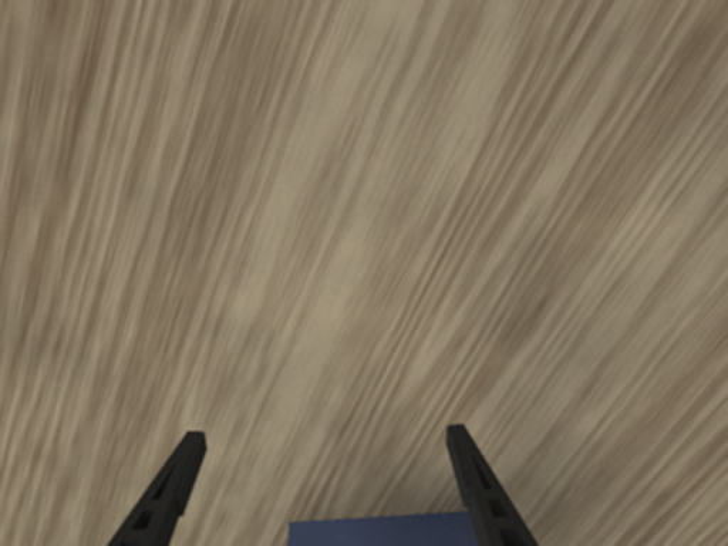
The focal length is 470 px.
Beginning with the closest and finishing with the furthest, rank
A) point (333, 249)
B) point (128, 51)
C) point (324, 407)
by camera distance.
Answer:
1. point (128, 51)
2. point (333, 249)
3. point (324, 407)

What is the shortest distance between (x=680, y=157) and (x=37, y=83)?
0.248m

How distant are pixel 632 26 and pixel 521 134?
5.3 centimetres

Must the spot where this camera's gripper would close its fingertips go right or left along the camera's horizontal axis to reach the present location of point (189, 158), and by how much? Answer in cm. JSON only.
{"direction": "left", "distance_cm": 5.7}

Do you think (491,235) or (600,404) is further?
(600,404)

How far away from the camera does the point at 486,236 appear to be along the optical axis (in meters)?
0.200

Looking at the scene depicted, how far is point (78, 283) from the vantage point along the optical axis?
0.639ft

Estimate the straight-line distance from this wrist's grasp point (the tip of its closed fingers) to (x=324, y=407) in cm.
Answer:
11.1

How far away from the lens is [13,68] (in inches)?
6.36

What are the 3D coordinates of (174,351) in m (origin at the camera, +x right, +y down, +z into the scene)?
(-0.086, 0.036, 0.211)

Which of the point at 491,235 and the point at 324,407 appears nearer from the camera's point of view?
the point at 491,235

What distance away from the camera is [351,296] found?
8.13 inches

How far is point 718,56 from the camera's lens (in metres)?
0.177

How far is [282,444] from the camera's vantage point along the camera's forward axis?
23.7 cm

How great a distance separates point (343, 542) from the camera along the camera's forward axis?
24.8cm

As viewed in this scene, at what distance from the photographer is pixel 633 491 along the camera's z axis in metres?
0.271

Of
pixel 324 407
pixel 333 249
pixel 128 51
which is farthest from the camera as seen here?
pixel 324 407

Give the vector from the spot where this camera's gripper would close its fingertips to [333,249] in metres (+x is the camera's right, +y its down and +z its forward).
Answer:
(-0.003, -0.053, 0.075)

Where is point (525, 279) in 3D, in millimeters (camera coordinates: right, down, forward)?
(73, 3, 209)

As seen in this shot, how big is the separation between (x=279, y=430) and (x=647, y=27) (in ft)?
0.762

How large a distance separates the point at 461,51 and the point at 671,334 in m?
0.170

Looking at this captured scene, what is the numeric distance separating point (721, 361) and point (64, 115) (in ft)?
1.035

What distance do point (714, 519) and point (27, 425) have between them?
0.389 metres

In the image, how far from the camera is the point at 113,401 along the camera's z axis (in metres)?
0.219

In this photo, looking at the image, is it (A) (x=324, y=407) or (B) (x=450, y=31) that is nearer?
(B) (x=450, y=31)

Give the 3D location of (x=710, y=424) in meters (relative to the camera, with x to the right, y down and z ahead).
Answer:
(0.189, 0.083, 0.254)

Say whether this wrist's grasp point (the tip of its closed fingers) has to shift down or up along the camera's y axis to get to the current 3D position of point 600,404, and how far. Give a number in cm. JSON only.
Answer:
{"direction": "down", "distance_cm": 2.6}
